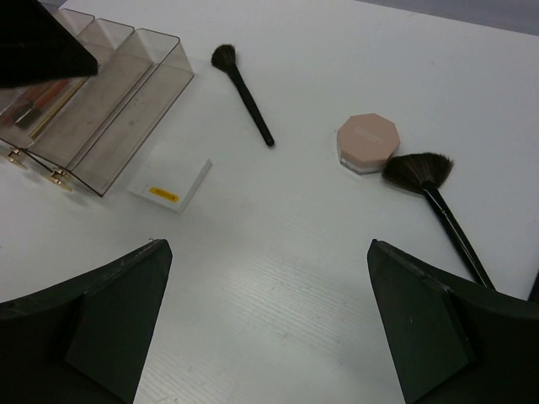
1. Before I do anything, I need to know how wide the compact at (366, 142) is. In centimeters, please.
6.5cm
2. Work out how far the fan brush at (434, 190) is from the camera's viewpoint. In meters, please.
0.339m
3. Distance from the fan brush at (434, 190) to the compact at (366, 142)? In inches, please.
3.3in
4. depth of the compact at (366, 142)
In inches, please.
14.0in
